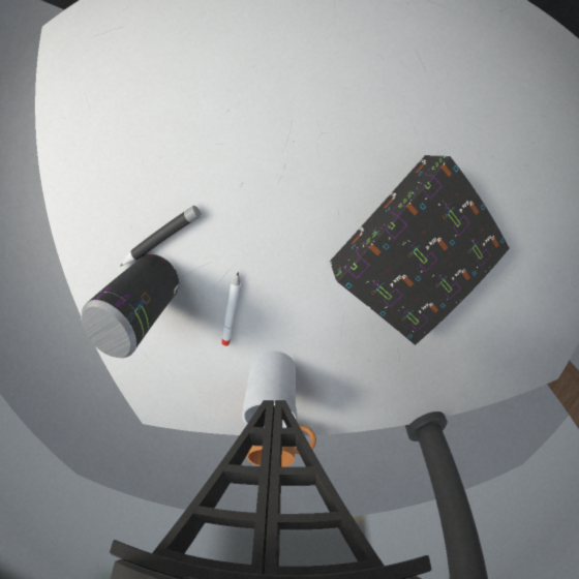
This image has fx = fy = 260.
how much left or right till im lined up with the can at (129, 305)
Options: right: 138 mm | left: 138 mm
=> left: 138 mm
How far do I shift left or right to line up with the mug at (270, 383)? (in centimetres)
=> left: 1.8 cm
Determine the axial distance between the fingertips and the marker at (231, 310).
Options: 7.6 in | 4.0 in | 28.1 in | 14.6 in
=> 7.6 in
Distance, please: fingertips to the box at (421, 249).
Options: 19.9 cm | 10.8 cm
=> 19.9 cm
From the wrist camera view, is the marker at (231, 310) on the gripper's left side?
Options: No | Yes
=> Yes
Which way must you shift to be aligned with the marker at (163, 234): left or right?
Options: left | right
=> left
